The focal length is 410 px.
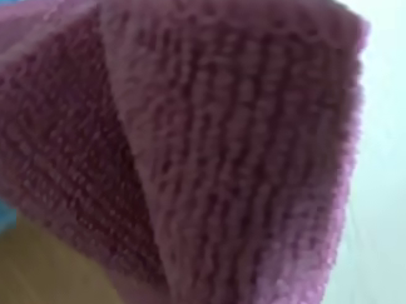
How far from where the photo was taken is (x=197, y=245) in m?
0.07

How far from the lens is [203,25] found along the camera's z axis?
7.2 cm

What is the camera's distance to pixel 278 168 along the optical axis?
0.232 feet

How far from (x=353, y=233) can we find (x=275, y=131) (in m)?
0.45

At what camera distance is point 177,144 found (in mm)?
72

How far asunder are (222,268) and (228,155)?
19 mm

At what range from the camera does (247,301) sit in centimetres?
6.8

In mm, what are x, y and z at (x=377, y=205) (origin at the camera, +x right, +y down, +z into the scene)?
(196, 61, 440)

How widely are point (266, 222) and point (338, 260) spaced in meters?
0.48

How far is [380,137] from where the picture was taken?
39.7cm

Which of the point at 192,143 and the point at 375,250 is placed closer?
the point at 192,143

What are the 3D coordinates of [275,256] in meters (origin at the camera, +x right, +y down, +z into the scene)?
(0.013, 0.018, 0.070)

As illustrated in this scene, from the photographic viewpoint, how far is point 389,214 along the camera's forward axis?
0.44m

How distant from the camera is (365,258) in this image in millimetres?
485

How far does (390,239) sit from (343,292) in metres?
0.12

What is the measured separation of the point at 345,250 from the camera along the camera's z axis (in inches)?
19.37

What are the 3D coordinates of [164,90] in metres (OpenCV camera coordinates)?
(-0.007, -0.011, 0.074)

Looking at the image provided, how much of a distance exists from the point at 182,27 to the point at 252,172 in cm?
2.8
